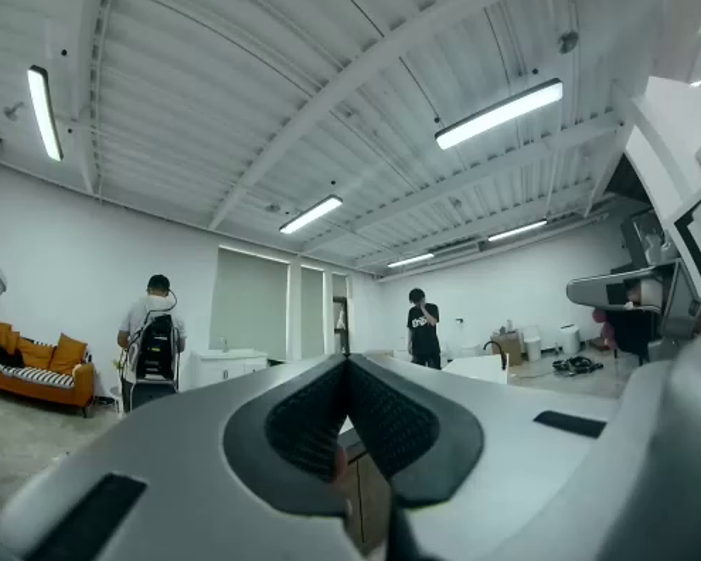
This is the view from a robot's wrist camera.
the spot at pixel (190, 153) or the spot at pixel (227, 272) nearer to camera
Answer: The spot at pixel (190, 153).
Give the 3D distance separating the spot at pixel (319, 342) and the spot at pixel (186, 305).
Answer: 2.77 m.
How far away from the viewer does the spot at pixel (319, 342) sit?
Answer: 4.68 m.
